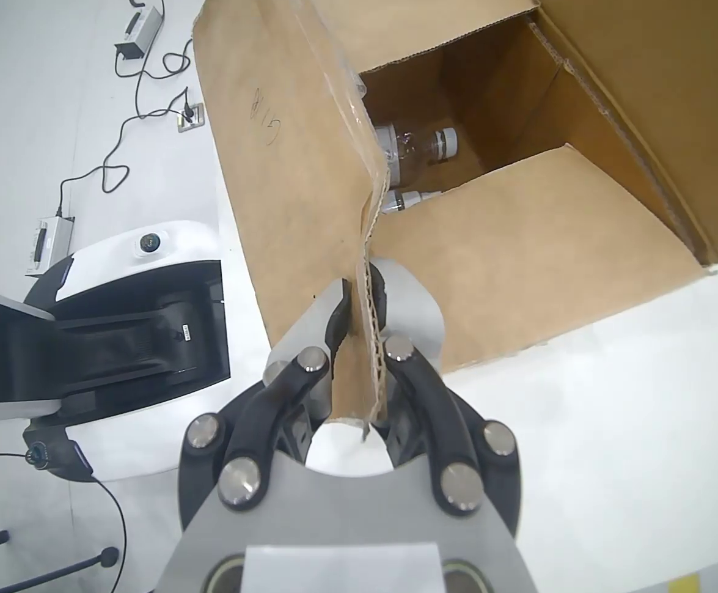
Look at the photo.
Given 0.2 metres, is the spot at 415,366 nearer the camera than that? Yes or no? Yes
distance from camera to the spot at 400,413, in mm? 80 millimetres
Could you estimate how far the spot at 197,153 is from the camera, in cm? 107 centimetres
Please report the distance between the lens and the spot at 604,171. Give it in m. 0.18 metres
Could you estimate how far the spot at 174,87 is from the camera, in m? 1.12 metres
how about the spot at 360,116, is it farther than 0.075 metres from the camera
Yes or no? Yes
